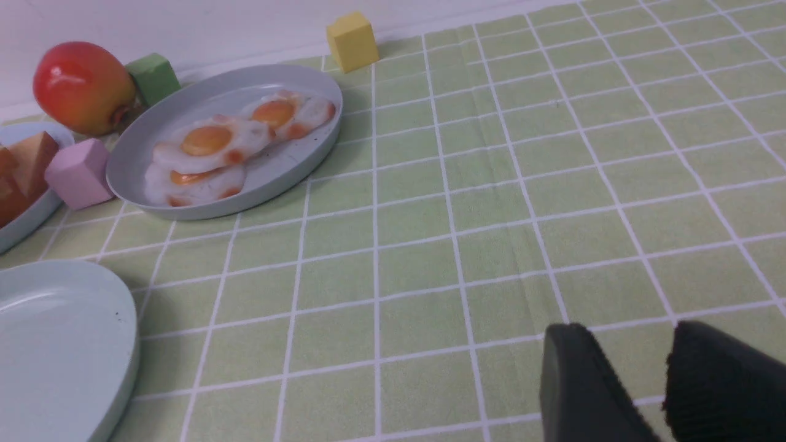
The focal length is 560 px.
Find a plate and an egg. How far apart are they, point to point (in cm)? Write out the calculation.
Plate: at (222, 94), depth: about 50.3 cm
Egg: at (211, 145), depth: about 41.7 cm
Gap across the image: about 6.2 cm
Depth gap = 50.3 - 41.7 = 8.6 cm
Straight-line distance = sqrt(gap across the image^2 + depth gap^2) = sqrt(6.2^2 + 8.6^2) = 10.6 cm
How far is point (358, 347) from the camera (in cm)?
28.7
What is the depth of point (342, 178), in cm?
39.2
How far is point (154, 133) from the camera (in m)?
0.473
